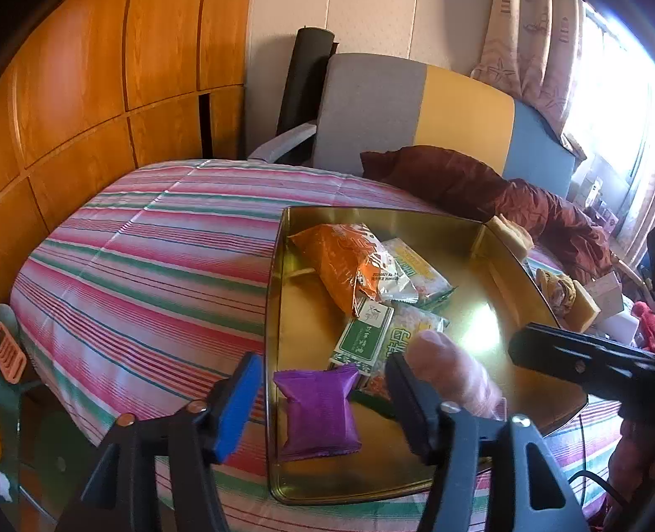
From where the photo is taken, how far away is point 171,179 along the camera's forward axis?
460 mm

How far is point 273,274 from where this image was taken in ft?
0.669

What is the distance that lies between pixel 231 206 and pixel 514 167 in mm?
1028

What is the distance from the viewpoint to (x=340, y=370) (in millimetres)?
164

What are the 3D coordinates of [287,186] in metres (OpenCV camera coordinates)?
(-0.070, -0.142, 0.436)

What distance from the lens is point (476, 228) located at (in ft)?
1.030

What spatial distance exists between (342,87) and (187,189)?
757 millimetres

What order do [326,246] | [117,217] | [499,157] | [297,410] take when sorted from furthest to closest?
[499,157] → [117,217] → [326,246] → [297,410]

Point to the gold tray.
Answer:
[272,330]

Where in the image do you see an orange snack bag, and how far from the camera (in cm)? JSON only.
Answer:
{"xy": [341, 259], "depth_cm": 22.1}

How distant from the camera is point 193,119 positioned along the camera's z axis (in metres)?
0.840

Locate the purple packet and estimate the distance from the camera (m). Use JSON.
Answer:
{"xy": [318, 414], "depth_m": 0.142}

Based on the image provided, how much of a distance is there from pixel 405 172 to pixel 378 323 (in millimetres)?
371

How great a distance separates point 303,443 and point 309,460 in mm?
24

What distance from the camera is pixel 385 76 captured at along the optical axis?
2.527 ft

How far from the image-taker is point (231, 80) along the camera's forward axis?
0.959 m

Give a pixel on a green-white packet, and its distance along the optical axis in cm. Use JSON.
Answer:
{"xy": [364, 334], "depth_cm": 18.9}

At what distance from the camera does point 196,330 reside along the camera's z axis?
212mm

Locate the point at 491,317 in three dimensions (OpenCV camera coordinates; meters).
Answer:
(0.194, 0.056, 0.253)

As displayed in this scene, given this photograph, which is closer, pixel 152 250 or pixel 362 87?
pixel 152 250

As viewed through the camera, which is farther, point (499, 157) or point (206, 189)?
point (499, 157)
